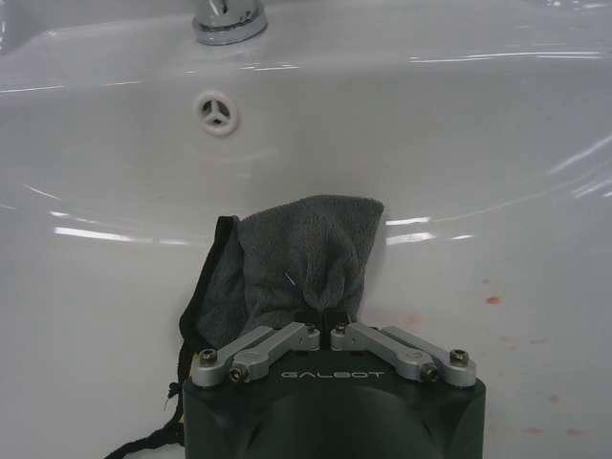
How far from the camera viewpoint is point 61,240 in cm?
30.4

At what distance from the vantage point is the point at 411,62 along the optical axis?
216 mm

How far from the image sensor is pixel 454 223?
0.827 ft

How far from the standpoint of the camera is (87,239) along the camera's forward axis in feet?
0.993

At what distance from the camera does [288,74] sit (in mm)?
230
